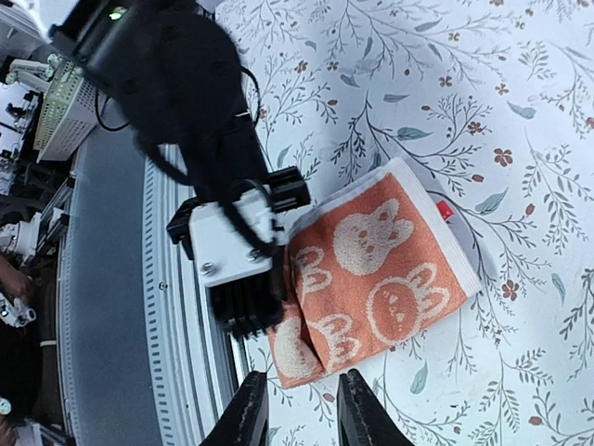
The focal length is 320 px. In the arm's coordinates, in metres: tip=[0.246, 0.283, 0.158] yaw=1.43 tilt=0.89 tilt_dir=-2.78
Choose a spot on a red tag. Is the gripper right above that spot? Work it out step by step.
Red tag: at (444, 208)
Spot straight below the gripper: (402, 343)
Offset right in the image: about 0.039 m
Offset up in the image: about 0.098 m
Image right, in the arm's axes = (cos(yaw), sin(yaw)) = (cos(1.43), sin(1.43)) = (0.140, 0.990)
Image up, in the arm's axes = (-sin(yaw), cos(yaw)) = (-0.990, 0.140)
Move = offset right * image right + offset up * image up = 0.039 * (0.140, 0.990) + 0.098 * (-0.990, 0.140) = (-0.092, 0.052) m
Target = tip + move = (0.246, 0.283) + (-0.092, 0.052) = (0.154, 0.335) m
Distance to move = sqrt((-0.092)^2 + 0.052^2) = 0.106 m
Lined up (within 0.02 m)? 0.106 >= 0.02, so no
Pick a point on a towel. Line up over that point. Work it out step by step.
Towel: at (378, 268)
Spot straight below the gripper: (402, 343)
Offset right in the image: about -0.016 m
Offset up in the image: about 0.057 m
Image right, in the arm's axes = (cos(yaw), sin(yaw)) = (cos(1.43), sin(1.43)) = (0.140, 0.990)
Image up, in the arm's axes = (-sin(yaw), cos(yaw)) = (-0.990, 0.140)
Move = offset right * image right + offset up * image up = -0.016 * (0.140, 0.990) + 0.057 * (-0.990, 0.140) = (-0.059, -0.008) m
Target = tip + move = (0.246, 0.283) + (-0.059, -0.008) = (0.187, 0.275) m
Distance to move = sqrt((-0.059)^2 + (-0.008)^2) = 0.060 m
Already lined up (within 0.02 m)? 0.060 >= 0.02, so no
